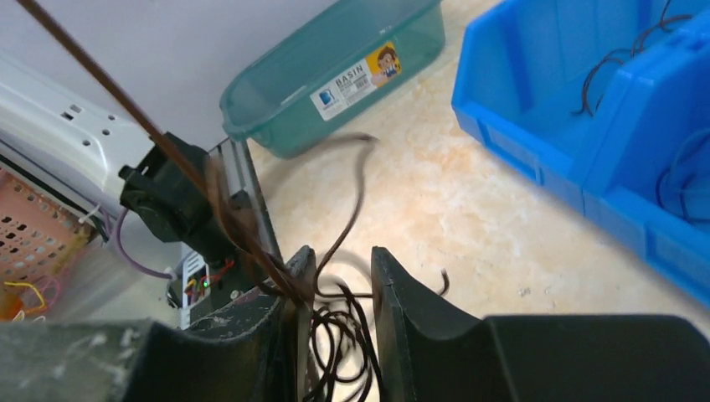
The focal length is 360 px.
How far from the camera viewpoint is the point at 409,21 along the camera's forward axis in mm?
438

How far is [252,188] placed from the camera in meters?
0.53

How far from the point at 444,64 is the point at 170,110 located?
18.26 inches

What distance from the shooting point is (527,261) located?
26.6 centimetres

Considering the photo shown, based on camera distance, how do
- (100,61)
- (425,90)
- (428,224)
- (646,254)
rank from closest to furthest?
(646,254), (428,224), (425,90), (100,61)

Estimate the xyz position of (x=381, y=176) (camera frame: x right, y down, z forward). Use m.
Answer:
(0.029, -0.031, 0.407)

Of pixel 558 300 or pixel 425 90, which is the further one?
pixel 425 90

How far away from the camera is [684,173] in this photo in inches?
8.86

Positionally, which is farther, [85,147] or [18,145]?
[18,145]

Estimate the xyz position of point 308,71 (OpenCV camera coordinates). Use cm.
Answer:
(-8.3, -23.5, 64.3)

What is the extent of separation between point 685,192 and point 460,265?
15.4cm

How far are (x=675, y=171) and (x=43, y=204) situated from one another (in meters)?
0.84

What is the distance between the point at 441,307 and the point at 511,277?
0.676 ft

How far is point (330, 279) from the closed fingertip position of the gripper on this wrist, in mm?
207

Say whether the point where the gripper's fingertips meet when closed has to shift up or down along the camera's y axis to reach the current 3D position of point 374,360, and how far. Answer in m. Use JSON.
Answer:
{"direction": "down", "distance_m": 0.098}

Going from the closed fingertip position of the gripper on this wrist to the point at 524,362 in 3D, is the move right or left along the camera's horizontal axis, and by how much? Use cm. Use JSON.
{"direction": "right", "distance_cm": 2.0}

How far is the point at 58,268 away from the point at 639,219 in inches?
31.82

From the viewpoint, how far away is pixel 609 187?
0.683 ft

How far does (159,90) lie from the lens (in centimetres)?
60.4

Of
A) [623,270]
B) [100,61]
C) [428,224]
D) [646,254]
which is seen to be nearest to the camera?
[646,254]

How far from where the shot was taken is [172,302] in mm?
434

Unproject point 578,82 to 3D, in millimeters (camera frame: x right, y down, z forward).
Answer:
(216, -117, 345)

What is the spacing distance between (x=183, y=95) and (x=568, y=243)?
2.025 feet

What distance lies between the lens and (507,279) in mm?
265

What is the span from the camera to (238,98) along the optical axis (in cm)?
60.8

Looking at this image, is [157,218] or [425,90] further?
[425,90]

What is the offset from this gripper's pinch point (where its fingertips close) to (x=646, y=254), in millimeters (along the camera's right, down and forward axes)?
(167, 8, 51)
